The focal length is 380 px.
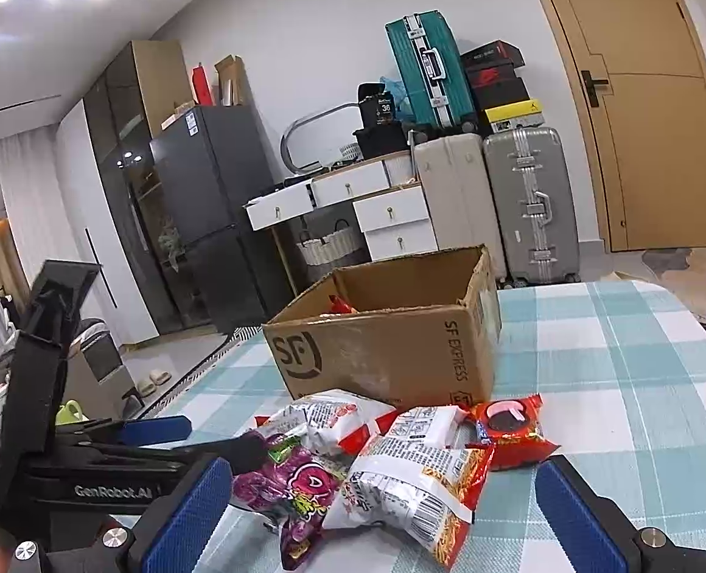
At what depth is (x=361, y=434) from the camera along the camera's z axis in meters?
0.286

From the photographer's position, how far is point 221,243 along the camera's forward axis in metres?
2.526

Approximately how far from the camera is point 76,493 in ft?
0.318

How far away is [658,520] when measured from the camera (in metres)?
0.146

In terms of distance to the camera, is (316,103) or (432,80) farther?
(316,103)

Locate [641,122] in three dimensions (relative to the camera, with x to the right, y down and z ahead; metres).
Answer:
(1.783, -1.184, 1.708)

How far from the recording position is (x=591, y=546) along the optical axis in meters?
0.058

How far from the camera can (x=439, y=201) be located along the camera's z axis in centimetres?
185.7

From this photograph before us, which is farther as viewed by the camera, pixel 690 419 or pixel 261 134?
pixel 261 134

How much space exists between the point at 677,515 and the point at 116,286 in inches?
162.77

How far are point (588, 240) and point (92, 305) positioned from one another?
4.618 m

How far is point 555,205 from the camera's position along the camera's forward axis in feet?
5.358

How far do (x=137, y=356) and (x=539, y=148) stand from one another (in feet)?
11.773

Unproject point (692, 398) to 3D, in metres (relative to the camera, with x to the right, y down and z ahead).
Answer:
(0.317, 0.086, 0.228)

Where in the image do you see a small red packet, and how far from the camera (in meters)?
(513,430), 0.246 meters

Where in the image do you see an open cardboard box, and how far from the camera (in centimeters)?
(391,354), 32.0 centimeters

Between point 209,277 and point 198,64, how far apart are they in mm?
1941

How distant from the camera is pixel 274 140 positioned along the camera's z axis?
264.6cm

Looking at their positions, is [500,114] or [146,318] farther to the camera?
[146,318]

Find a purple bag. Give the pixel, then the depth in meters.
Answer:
(300,494), 0.218 meters
